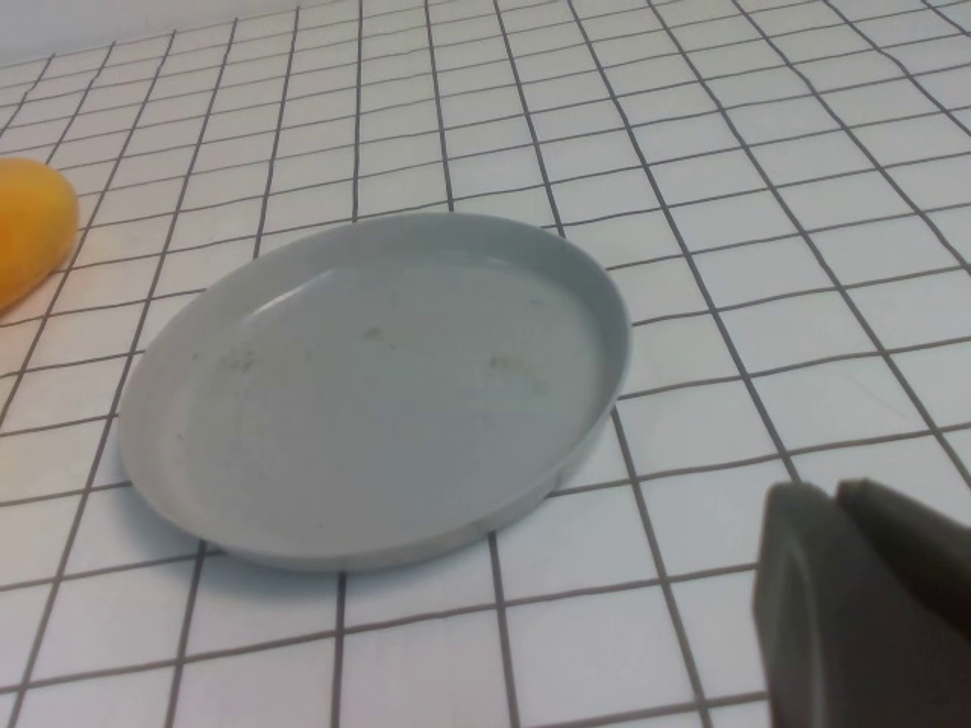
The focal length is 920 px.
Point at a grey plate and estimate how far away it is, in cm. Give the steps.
Position in the image: (381, 381)
Edge pixels: (128, 478), (626, 312)
Span in the image = sqrt((626 - 128)^2 + (478 - 312)^2) = 525 px
Real span ≈ 19.4 cm
Depth = focal length * real span / span in the image = 920 * 19.4 / 525 = 34.0 cm
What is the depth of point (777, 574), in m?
0.113
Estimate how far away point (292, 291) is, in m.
0.431
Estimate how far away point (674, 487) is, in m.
0.307
